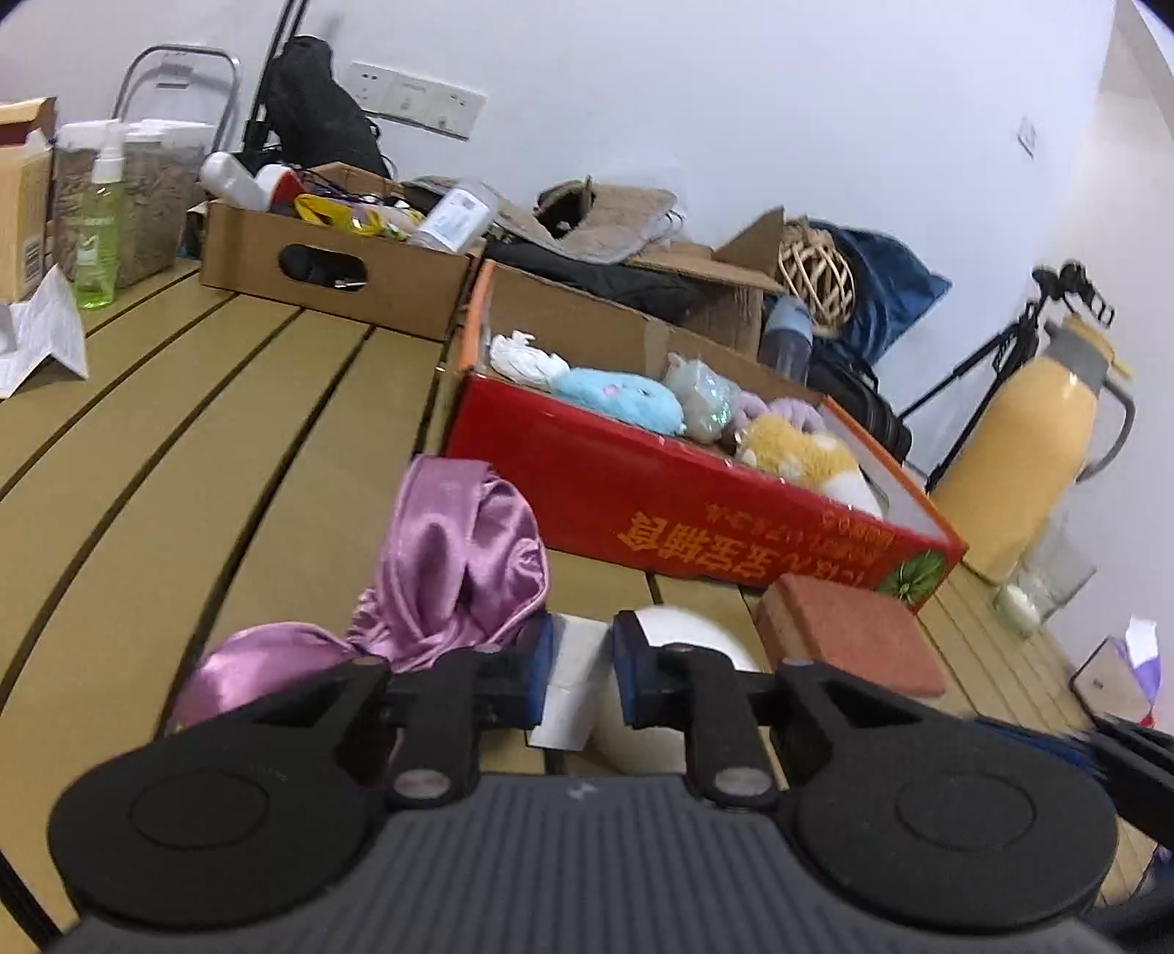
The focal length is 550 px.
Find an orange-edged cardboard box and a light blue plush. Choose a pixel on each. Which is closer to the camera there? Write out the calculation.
Orange-edged cardboard box: at (613, 492), depth ≈ 22.9 cm
Light blue plush: at (633, 398), depth ≈ 34.0 cm
Compare the depths: 22.9 < 34.0
Answer: orange-edged cardboard box
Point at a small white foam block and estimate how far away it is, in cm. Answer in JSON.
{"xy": [580, 667], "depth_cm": 14.9}
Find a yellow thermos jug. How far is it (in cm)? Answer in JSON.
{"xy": [1025, 452], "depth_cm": 43.4}
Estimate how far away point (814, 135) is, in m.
0.83
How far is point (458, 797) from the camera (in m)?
0.06
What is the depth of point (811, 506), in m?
0.24
